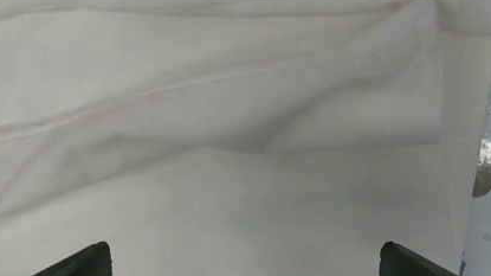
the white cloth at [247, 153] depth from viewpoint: 19.2 cm.
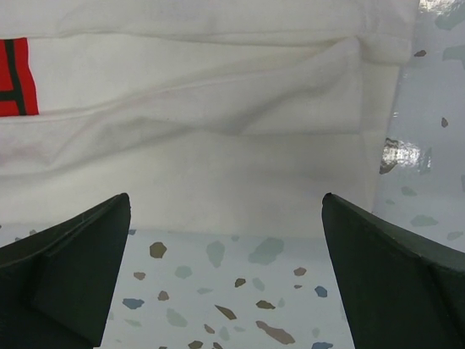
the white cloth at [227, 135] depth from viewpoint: 20.0 cm.
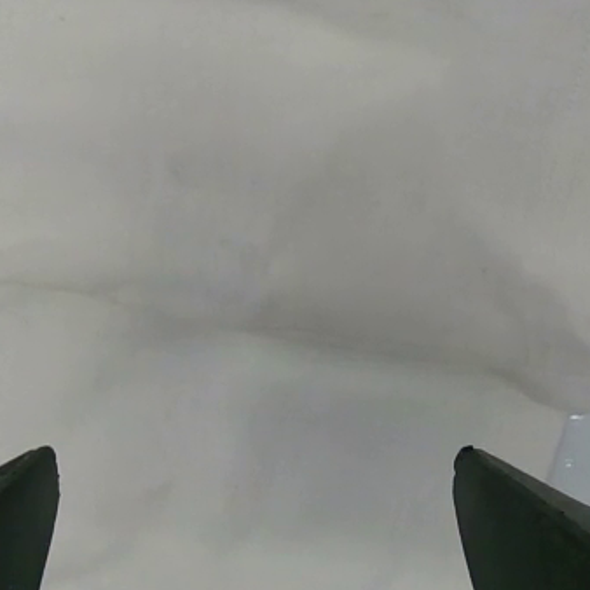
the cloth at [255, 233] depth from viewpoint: 20.3 cm.
